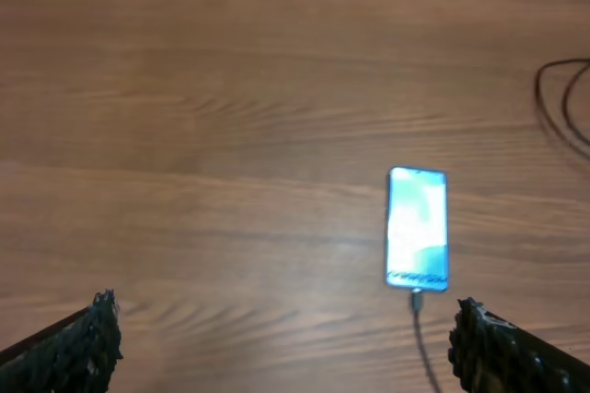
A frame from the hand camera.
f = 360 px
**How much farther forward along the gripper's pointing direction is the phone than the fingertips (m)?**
0.316 meters

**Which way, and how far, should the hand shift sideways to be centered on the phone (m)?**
0.162 meters right

